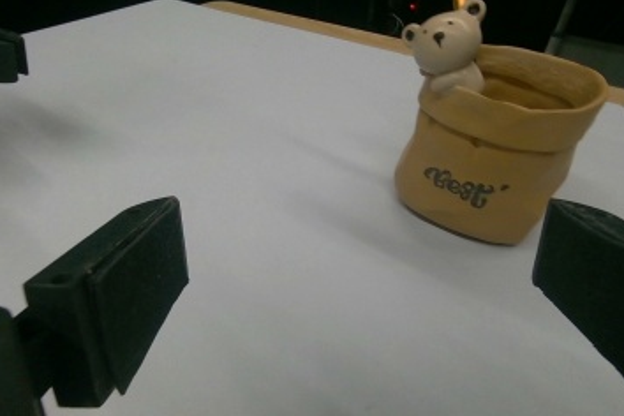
From the image, the width of the tan bag-shaped cup @ (483, 164) is estimated at 7.3 cm.
